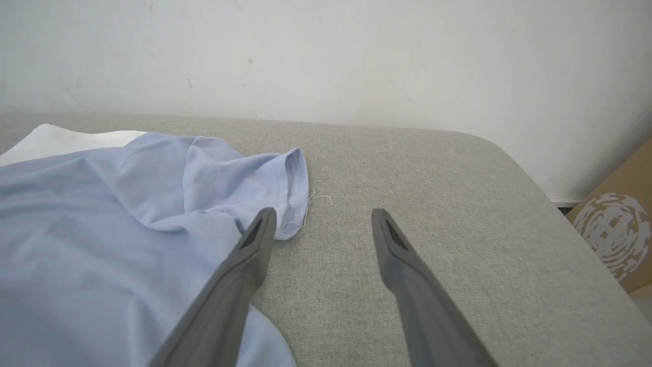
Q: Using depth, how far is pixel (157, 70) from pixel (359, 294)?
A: Roughly 54 cm in a straight line.
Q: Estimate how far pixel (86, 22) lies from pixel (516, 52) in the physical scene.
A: ~78 cm
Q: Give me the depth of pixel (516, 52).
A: Approximately 46 cm.
